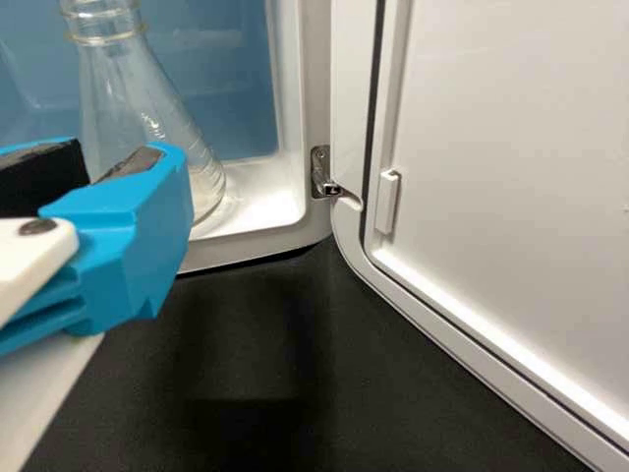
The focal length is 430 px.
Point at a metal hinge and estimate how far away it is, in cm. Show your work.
Pixel: (324, 189)
Opposite edges: (315, 146), (328, 197)
Span in the image = √((328 − 315)² + (197 − 146)²) = 53 px
Actual span ≈ 2.9 cm
Distance = focal length × actual span / span in the image = 430 × 2.9 / 53 = 23.5 cm
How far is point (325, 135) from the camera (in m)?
0.232
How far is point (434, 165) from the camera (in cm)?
17.8
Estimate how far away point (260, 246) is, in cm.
27.2
